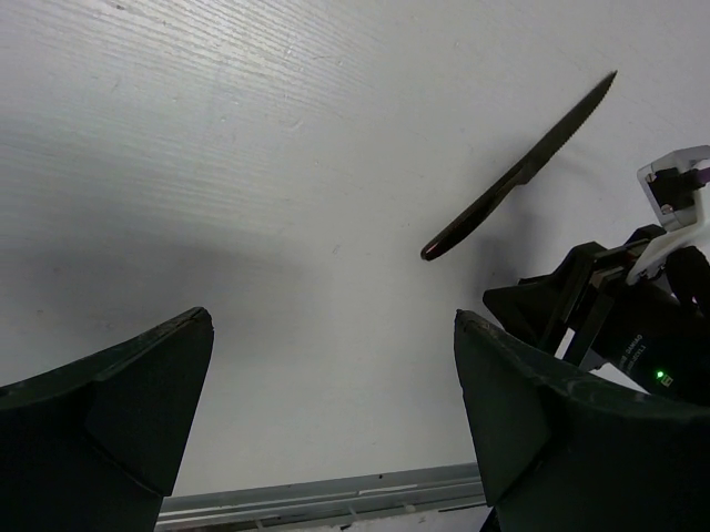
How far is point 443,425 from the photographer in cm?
41.4

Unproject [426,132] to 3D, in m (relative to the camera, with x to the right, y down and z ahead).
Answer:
(0.053, -0.092, 0.290)

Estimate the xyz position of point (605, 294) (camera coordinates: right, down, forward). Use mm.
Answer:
(150, 14, 251)

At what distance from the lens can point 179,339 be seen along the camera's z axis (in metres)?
0.121

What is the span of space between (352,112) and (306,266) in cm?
10.0

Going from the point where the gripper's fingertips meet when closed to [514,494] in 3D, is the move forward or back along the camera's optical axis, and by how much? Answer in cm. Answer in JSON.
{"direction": "back", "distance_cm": 5.5}

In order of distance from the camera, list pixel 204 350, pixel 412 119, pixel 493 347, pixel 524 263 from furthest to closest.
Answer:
pixel 524 263 > pixel 412 119 > pixel 204 350 > pixel 493 347

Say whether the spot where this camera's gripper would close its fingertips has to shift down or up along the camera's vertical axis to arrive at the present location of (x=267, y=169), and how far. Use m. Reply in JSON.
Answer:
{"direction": "up", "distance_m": 0.075}

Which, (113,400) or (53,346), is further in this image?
(53,346)

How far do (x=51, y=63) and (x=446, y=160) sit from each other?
23.1cm

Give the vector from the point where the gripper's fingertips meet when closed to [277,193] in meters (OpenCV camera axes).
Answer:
(-0.036, -0.063, 0.110)

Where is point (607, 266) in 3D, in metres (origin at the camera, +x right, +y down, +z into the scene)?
(0.155, -0.002, 0.256)

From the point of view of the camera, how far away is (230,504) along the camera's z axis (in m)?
0.341

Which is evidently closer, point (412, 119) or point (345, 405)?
point (412, 119)

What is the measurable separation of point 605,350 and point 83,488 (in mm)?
281

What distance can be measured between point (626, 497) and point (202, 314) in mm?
120

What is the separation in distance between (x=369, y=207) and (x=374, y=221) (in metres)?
0.010

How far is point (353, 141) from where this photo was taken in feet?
0.883

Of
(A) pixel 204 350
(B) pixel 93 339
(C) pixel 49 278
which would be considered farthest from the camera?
(B) pixel 93 339

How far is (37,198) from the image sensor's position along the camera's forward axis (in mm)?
208

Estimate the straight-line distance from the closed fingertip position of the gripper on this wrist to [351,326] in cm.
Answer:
17.3

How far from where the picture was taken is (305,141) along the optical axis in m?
0.256

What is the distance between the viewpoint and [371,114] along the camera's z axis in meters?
0.267

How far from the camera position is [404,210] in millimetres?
304

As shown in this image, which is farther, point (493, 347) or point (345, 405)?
point (345, 405)

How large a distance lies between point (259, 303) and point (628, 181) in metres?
0.358

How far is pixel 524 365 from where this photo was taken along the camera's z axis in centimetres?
9.3
